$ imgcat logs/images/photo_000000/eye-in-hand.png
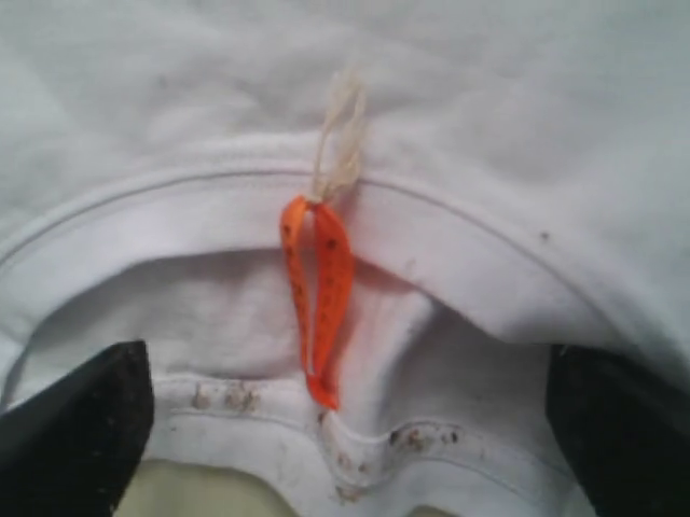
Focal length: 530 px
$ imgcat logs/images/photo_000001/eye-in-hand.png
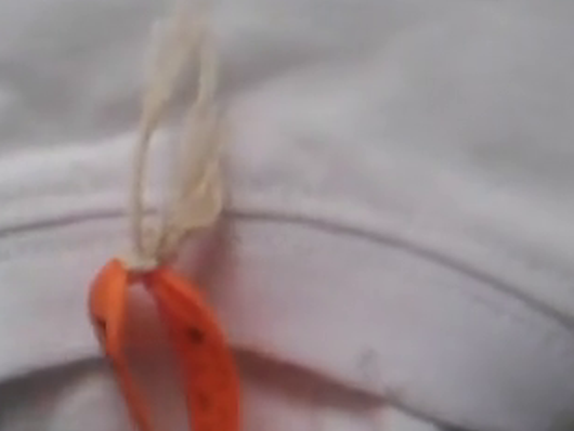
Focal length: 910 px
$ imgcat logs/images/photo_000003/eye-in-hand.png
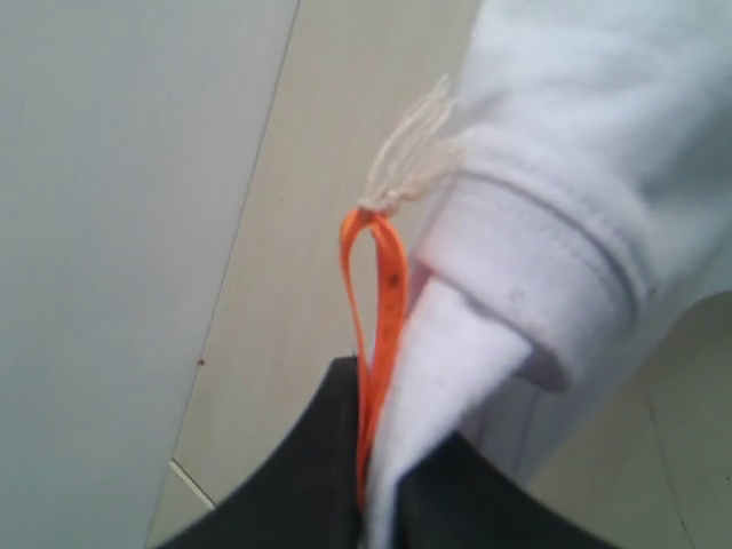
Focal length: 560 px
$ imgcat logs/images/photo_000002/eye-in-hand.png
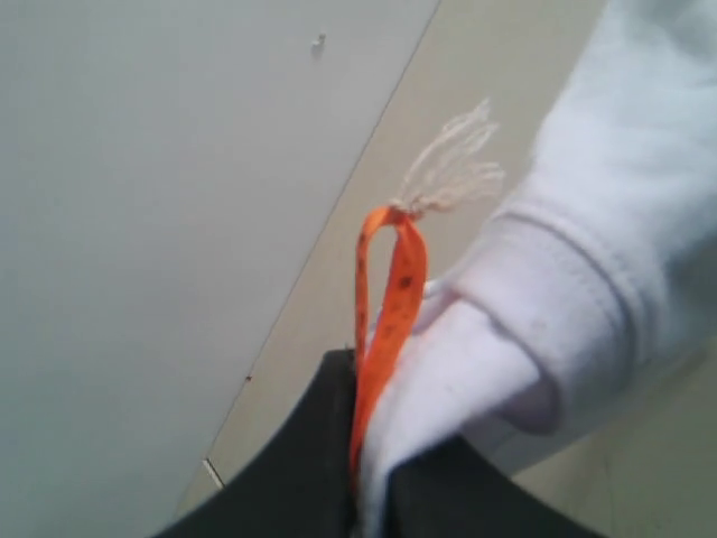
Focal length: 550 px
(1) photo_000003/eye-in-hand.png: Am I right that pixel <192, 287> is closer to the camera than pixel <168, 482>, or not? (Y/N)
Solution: Y
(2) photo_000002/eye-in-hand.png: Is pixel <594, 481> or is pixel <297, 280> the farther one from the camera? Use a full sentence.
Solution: Measured from the camera, the farther of pixel <594, 481> and pixel <297, 280> is pixel <297, 280>.
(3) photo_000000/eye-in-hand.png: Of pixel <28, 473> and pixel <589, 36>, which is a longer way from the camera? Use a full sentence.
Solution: Between pixel <28, 473> and pixel <589, 36>, the greater distance from the camera belongs to pixel <589, 36>.
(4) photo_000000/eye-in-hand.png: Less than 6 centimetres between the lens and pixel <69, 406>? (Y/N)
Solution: N
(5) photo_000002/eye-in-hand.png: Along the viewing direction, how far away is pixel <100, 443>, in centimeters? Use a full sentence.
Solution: Pixel <100, 443> appears at a camera distance of 58.3 centimetres.
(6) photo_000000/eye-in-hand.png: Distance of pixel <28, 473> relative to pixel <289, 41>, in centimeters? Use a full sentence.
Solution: The estimated distance from pixel <28, 473> to pixel <289, 41> is 9.2 centimetres.
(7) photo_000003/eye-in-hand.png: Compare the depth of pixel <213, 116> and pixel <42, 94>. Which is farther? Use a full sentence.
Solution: From the camera's viewpoint, the farther of pixel <213, 116> and pixel <42, 94> is pixel <213, 116>.
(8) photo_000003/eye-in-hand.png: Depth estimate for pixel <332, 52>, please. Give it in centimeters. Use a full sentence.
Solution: The camera sees pixel <332, 52> at a depth of 48.3 centimetres.
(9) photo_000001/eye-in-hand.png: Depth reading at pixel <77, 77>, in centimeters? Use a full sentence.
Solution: The camera is separated from pixel <77, 77> by 10.5 centimetres.
